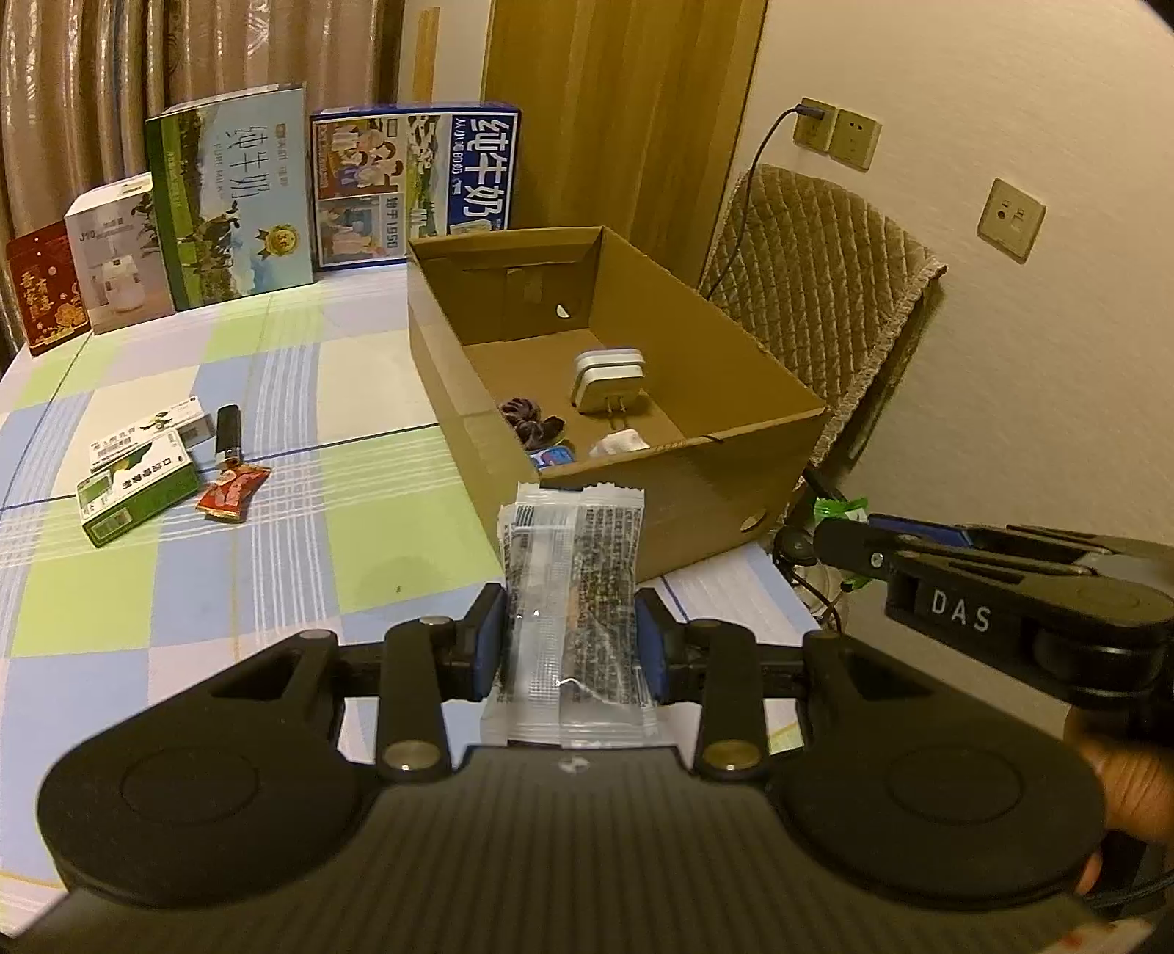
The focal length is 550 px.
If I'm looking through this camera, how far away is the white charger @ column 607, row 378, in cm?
47.5

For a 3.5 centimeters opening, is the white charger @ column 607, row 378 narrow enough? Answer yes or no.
no

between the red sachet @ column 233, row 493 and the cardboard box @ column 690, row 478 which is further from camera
red sachet

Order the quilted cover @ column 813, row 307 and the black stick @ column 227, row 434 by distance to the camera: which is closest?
black stick

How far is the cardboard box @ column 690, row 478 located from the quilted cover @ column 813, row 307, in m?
0.608

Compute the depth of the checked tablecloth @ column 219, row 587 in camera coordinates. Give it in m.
0.325

